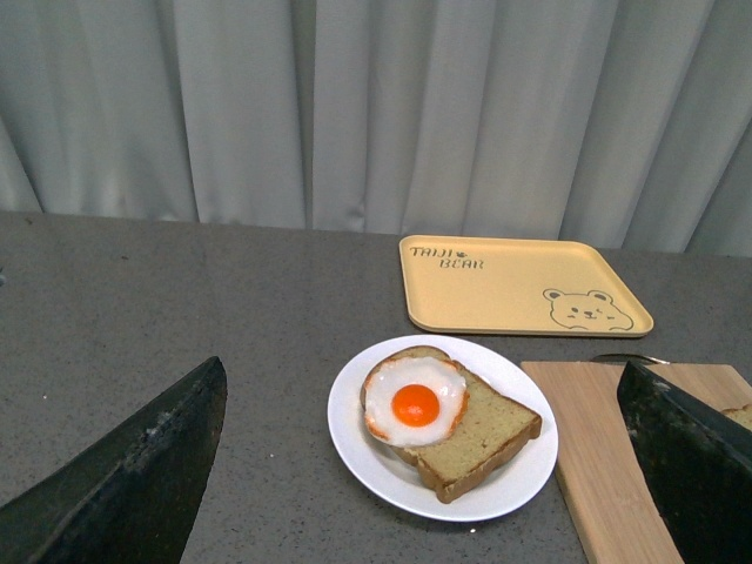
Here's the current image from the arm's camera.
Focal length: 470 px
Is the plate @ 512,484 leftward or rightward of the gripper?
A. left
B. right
B
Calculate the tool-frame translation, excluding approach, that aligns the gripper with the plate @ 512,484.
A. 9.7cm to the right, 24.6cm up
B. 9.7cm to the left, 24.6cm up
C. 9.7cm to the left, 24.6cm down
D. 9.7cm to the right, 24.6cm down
D
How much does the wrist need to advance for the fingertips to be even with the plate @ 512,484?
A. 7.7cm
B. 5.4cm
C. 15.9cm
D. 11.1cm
C
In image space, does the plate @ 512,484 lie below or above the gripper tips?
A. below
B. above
A
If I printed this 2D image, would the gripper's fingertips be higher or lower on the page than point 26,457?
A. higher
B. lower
A
